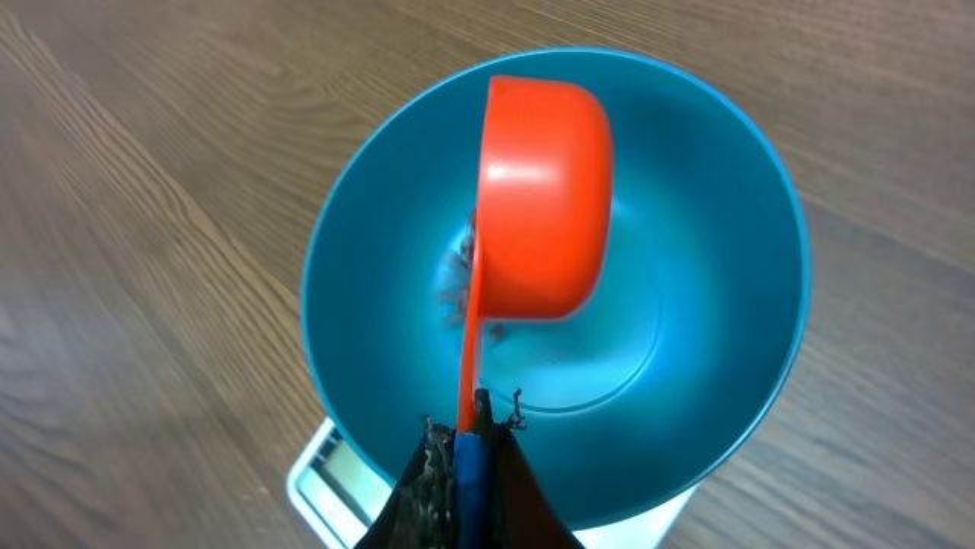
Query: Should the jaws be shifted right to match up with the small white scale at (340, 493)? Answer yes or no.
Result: no
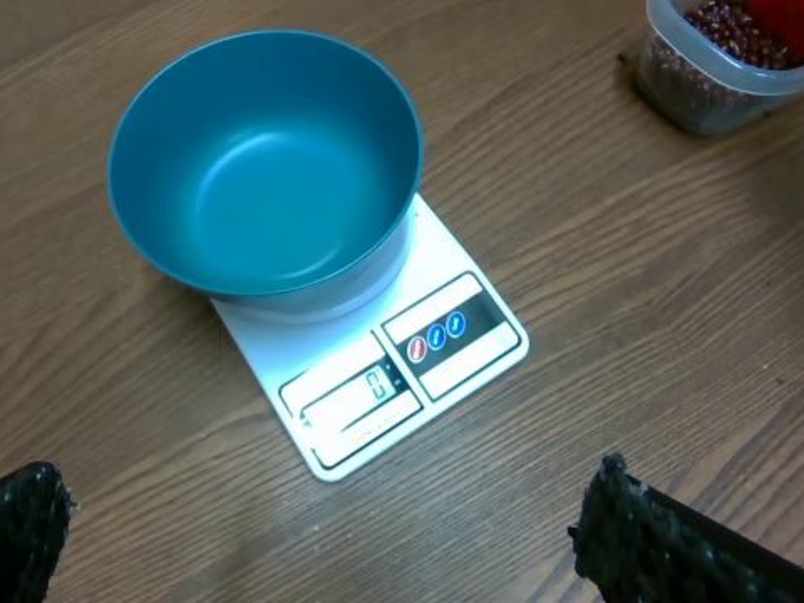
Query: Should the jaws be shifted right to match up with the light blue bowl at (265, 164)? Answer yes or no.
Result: no
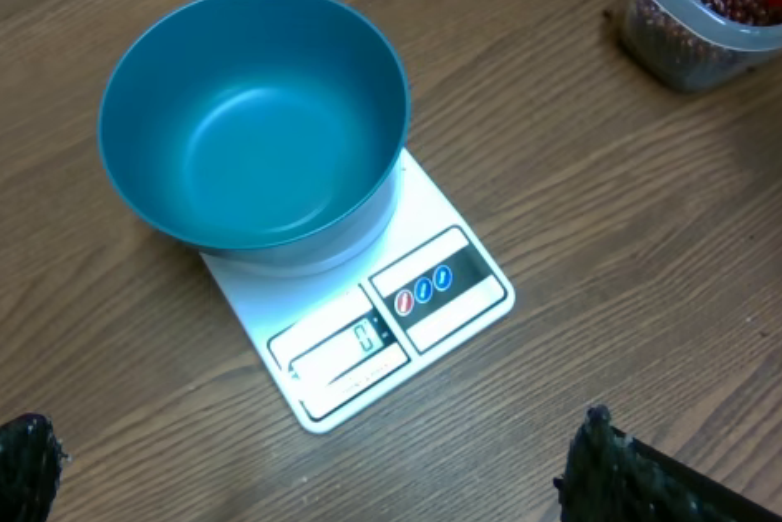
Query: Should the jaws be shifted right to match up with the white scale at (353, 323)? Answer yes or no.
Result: yes
